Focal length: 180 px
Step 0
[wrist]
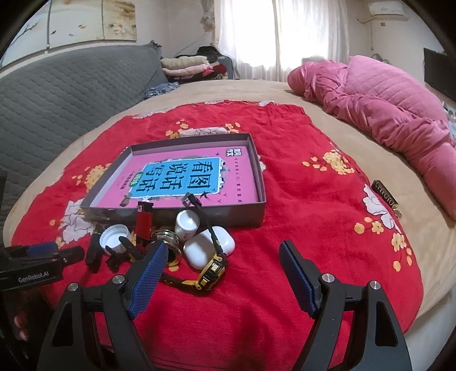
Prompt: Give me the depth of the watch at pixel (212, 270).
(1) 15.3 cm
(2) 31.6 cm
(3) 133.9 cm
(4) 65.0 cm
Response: 1

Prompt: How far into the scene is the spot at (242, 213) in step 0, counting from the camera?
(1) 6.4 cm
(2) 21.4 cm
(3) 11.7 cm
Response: 2

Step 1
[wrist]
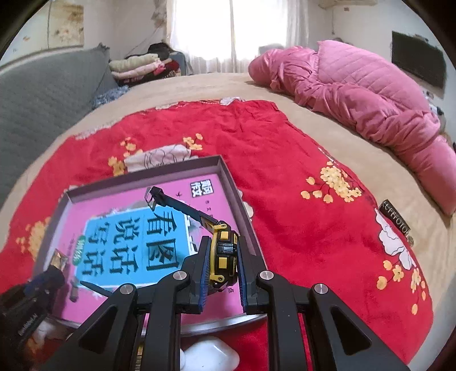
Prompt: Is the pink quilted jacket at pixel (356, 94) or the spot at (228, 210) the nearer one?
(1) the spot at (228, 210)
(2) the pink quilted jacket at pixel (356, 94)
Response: 1

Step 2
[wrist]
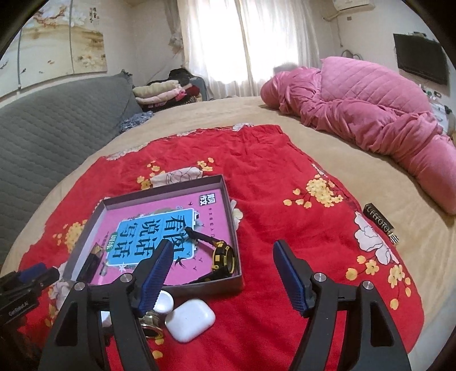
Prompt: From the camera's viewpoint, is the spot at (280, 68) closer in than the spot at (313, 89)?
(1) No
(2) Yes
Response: 1

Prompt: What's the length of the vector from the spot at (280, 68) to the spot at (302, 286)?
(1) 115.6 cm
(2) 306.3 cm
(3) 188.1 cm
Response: 2

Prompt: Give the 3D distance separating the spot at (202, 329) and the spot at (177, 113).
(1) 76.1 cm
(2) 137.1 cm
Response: 2

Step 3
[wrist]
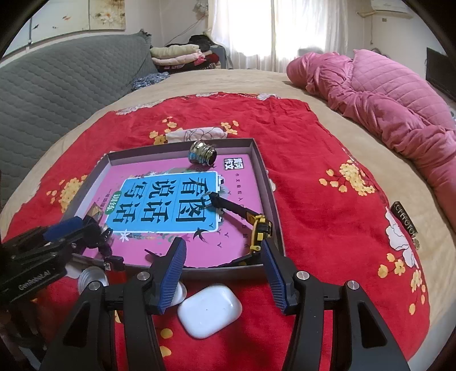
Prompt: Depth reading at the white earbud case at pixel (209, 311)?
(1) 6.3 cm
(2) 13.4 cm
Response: 2

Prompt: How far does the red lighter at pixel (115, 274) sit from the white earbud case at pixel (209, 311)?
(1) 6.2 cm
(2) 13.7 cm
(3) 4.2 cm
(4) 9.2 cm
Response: 4

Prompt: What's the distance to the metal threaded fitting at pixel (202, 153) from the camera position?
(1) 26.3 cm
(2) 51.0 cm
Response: 1

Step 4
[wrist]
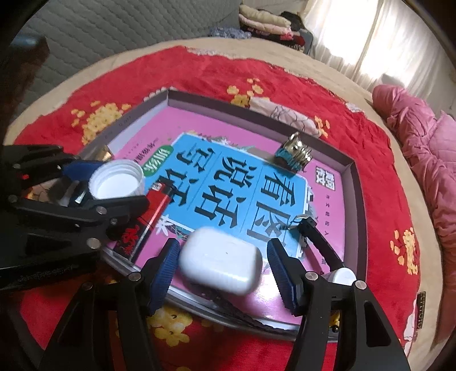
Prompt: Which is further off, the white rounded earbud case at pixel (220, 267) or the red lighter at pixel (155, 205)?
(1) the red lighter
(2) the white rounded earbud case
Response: 1

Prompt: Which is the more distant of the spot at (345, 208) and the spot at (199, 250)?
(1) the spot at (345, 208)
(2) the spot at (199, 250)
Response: 1

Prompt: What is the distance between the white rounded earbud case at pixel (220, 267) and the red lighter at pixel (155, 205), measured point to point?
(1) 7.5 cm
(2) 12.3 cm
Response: 1

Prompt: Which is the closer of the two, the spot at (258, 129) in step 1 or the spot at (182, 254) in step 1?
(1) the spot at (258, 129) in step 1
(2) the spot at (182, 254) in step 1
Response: 2

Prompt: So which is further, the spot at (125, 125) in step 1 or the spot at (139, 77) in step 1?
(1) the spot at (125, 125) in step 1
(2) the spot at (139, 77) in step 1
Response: 2

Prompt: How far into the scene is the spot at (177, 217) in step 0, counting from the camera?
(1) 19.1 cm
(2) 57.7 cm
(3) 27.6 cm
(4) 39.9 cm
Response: 1

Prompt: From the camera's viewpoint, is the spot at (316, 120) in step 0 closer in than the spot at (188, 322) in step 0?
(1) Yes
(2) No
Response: 2

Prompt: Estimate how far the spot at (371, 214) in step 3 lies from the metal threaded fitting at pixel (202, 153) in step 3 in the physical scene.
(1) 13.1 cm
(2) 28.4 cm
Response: 2

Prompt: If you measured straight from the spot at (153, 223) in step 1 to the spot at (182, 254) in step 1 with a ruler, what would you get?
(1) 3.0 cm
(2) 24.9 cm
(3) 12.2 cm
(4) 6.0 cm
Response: 4

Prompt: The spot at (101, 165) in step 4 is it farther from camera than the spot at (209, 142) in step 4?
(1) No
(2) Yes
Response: 1

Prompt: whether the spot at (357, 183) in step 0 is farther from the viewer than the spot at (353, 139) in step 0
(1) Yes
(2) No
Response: 2

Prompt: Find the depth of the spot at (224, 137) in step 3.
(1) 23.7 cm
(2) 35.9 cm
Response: 2

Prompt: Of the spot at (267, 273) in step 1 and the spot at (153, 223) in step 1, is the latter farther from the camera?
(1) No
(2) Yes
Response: 2

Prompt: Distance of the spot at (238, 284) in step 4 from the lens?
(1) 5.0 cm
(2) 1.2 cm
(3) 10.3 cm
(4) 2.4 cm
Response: 3

